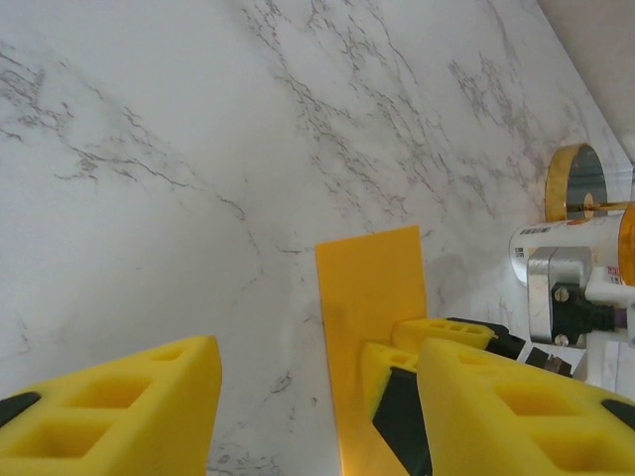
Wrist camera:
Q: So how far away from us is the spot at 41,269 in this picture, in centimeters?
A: 14.2 cm
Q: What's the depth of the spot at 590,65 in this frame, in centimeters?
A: 50.2 cm
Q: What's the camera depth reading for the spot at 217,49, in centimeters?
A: 18.6 cm
